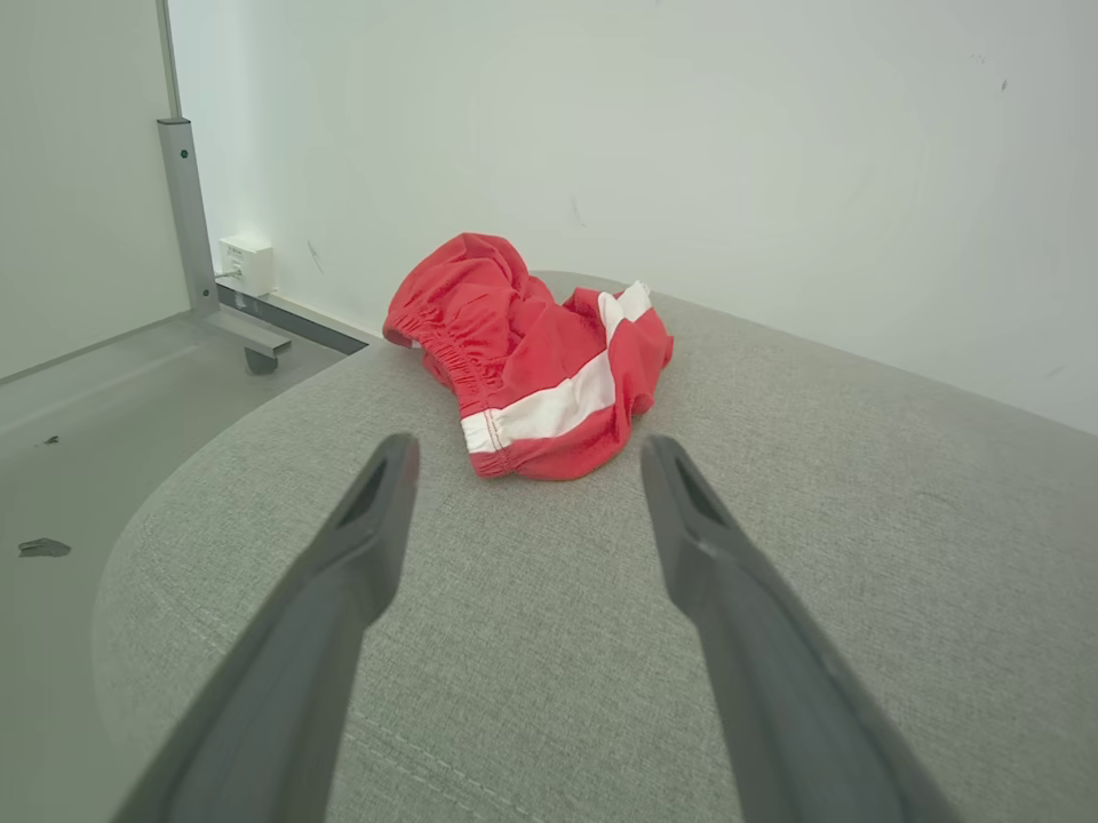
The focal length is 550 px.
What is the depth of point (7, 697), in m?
0.47
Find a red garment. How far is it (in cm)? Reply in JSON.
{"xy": [547, 367], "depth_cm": 30.8}
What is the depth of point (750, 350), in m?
0.45
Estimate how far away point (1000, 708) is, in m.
0.21
